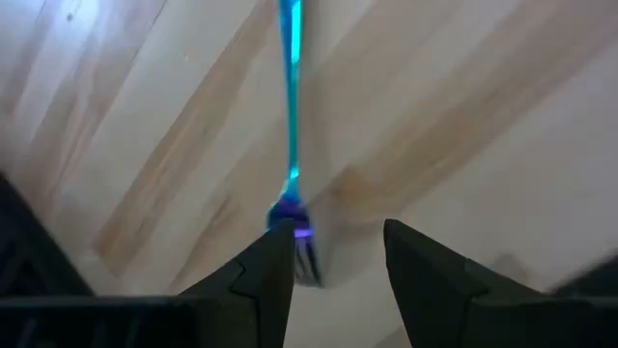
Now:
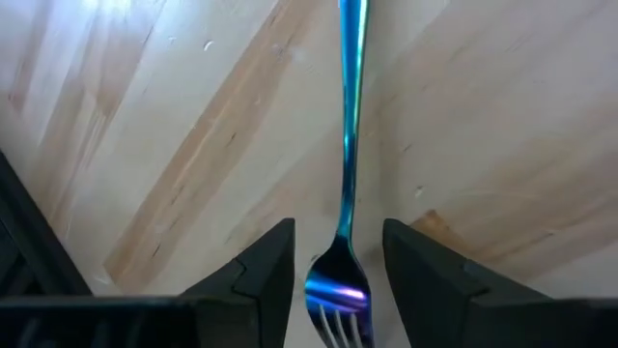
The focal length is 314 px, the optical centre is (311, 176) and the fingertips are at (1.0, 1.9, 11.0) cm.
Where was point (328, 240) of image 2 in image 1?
[280, 195]
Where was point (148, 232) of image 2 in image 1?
[134, 210]
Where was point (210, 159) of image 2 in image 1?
[187, 146]
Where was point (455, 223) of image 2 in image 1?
[363, 173]
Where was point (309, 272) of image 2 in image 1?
[266, 219]
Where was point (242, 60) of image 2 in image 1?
[213, 69]
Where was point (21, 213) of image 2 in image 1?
[10, 203]
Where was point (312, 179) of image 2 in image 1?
[266, 153]
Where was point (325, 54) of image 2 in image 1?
[274, 62]
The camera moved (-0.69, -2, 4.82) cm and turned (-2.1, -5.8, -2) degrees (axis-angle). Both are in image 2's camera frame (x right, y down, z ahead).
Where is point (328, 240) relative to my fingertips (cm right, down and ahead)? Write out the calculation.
In image 1: (280, 195)
Lens distortion: small
Corrected for the turn = (280, 195) rotated by (2.1, 5.8, 2) degrees = (311, 183)
Disparity in y = 183 - 240 = -57 px
Pixels from centre = 183 - 176 = 7 px
Depth = (focal length × move down - pixels from centre × move ahead) / disparity = (314 × (-2) - 7 × 4.82) / (-57) = (-628 - 33.74) / (-57) = -661.74 / (-57) = 11.6 cm
Right of the camera = (x - centre x) × depth / focal length = (328 - 311) × 11.6 / 314 = 0.6 cm
Down from the camera = (y - centre y) × depth / focal length = (240 - 176) × 11.6 / 314 = 2.4 cm
From the fingertips = (right, down, depth) - fingertips = (0.6, 2.4, 11.6) - (1.0, 1.9, 11.0) = (-0.4, 0.5, 0.6) cm
Between the fingers? yes
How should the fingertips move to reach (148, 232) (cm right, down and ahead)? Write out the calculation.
In image 1: (134, 210)
Lens distortion: small
Corrected for the turn = (134, 210) rotated by (2.1, 5.8, 2) degrees = (173, 192)
Disparity in y = 192 - 232 = -40 px
Pixels from centre = 192 - 176 = 16 px
Depth = (focal length × move down - pixels from centre × move ahead) / disparity = (314 × (-2) - 16 × 4.82) / (-40) = (-628 - 77.12) / (-40) = -705.12 / (-40) = 17.6 cm
Right of the camera ≈ -9.3 cm
Down from the camera ≈ 3.1 cm
From the fingertips = (right, down, depth) - fingertips = (-9.3, 3.1, 17.6) - (1.0, 1.9, 11.0) = (-10.3, 1.2, 6.6) cm
Between the fingers? no
